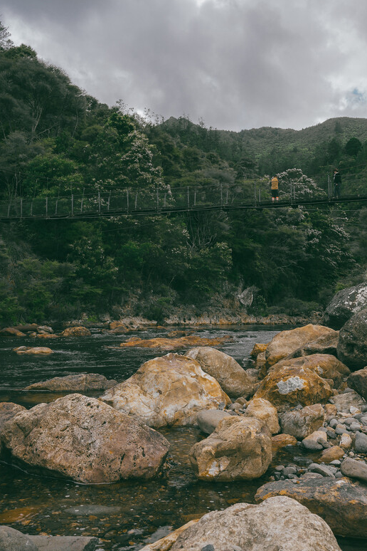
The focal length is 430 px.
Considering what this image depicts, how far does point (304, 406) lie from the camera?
6586 mm

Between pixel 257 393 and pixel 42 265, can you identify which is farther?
pixel 42 265

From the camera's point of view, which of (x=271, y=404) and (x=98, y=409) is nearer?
(x=98, y=409)

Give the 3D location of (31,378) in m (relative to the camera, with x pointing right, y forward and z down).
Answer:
(-3.47, 9.69, 2.34)

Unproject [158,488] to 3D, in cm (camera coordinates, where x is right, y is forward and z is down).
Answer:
(-24, 425, 210)

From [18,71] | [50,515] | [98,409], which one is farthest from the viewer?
[18,71]

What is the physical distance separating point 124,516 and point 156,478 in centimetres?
83

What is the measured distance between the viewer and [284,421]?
5.93 m

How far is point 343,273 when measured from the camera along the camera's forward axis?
38973mm

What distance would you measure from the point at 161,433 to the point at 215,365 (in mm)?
2862

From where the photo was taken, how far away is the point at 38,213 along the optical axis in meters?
26.6

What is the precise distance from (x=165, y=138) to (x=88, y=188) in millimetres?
18586

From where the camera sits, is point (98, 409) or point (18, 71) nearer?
point (98, 409)

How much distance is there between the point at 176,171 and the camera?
4154 centimetres

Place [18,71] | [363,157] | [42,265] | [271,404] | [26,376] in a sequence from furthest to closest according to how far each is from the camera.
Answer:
[363,157] > [18,71] > [42,265] > [26,376] > [271,404]

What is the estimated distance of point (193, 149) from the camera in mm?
46926

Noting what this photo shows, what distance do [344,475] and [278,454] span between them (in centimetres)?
120

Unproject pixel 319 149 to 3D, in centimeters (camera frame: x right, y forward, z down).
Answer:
(2202, 7083, -2038)

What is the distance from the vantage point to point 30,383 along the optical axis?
914cm

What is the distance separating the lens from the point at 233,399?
795 cm

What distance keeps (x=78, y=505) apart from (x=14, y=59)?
154 feet

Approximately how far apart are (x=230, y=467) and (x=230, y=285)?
32.9 metres

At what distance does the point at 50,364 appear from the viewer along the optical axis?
11.7m
